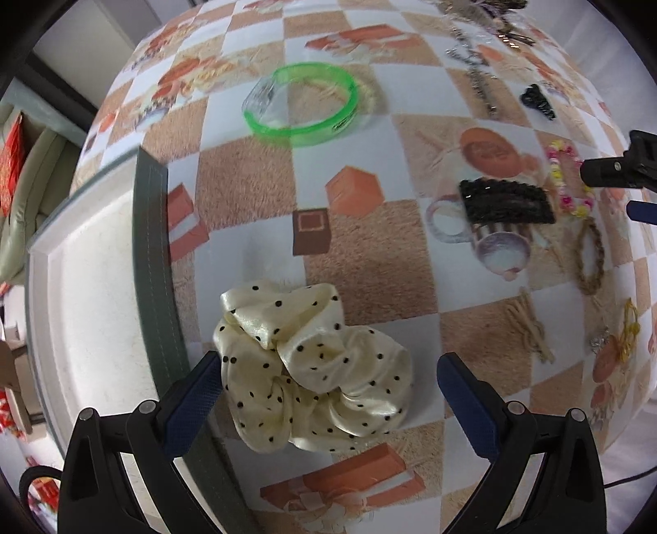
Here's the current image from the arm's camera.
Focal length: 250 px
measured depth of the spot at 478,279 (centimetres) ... 12.5
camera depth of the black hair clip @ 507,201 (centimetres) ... 12.3
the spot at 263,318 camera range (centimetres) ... 9.0
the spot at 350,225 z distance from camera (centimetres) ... 13.2
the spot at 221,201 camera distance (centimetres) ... 13.8
